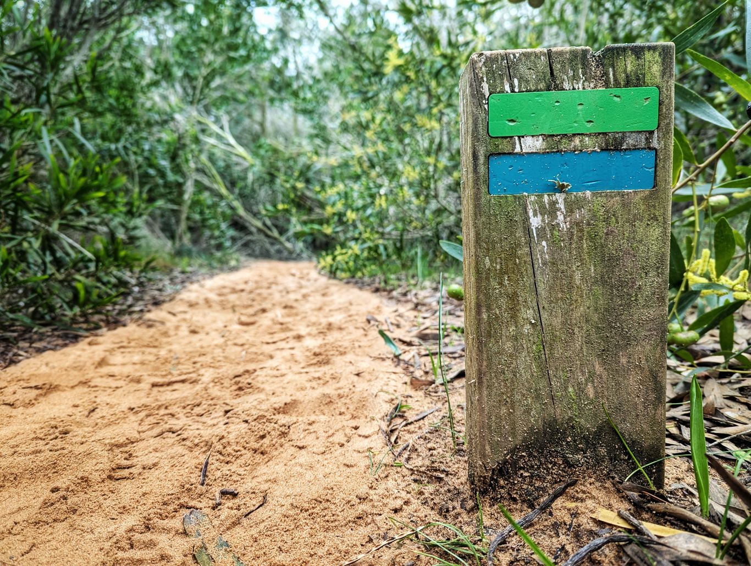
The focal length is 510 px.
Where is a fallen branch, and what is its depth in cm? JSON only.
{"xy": [528, 518], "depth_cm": 30.3}
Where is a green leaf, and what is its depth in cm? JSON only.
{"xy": [699, 447], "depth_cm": 28.2}
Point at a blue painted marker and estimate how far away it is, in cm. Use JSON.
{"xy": [572, 172], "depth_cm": 29.8}
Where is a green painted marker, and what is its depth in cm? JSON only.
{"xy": [573, 112], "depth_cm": 29.2}
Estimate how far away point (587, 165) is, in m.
0.297
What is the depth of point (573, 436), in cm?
31.9
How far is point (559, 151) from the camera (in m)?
0.297
